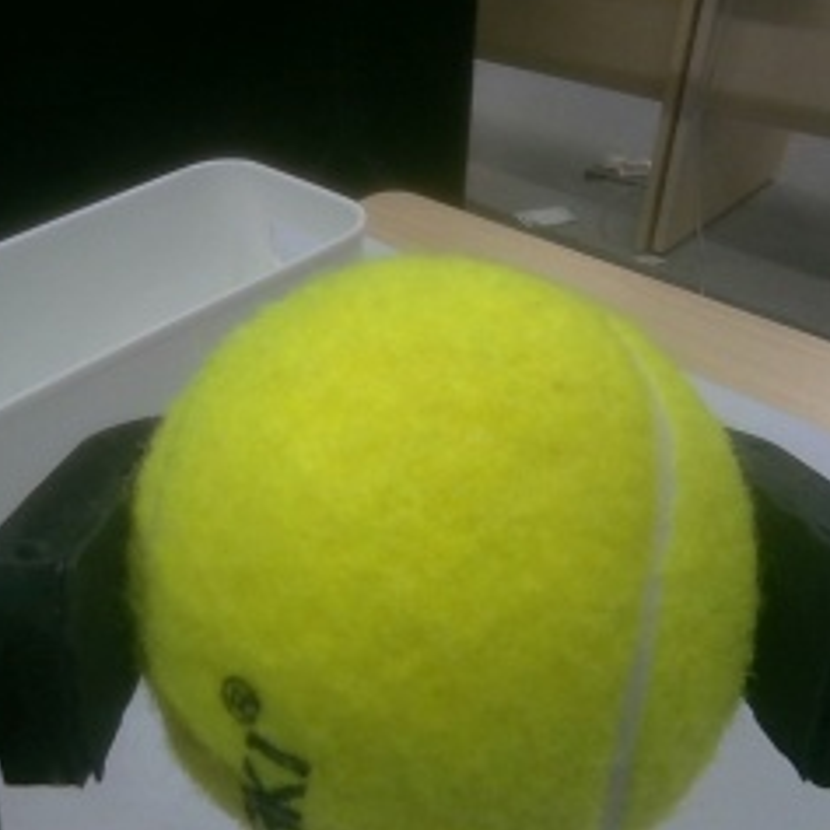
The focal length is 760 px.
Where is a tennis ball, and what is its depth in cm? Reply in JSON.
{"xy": [443, 555], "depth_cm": 6.2}
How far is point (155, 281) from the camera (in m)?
0.33
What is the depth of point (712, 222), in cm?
183.0
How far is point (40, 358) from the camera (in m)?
0.30
